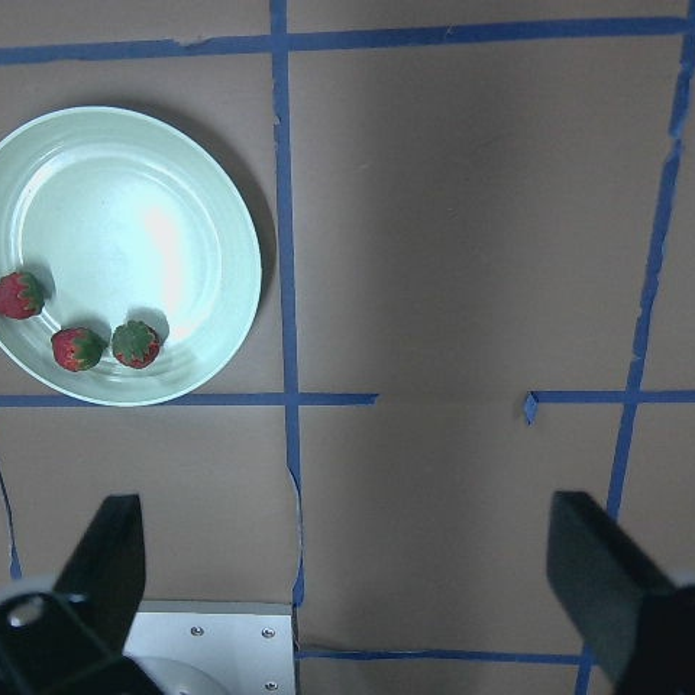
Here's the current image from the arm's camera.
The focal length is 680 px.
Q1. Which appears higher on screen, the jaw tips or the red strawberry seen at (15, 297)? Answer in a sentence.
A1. In the image, the red strawberry seen at (15, 297) appears higher than the jaw tips.

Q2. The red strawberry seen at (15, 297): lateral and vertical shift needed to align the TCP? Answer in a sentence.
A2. For the TCP to aim directly at the red strawberry seen at (15, 297), the required in-plane correction is 20.0cm to the left and 1.1cm up.

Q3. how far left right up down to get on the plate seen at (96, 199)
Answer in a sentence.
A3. Centering the claw on the plate means moving it 14.6cm to the left and 7.3cm up.

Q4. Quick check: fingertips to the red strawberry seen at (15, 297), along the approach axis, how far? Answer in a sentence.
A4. Only counting the approach direction, the red strawberry seen at (15, 297) is forward of the fingertip plane by 28.6cm.

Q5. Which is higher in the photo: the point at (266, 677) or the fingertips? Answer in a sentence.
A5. In the photo, the fingertips appear higher than the point at (266, 677).

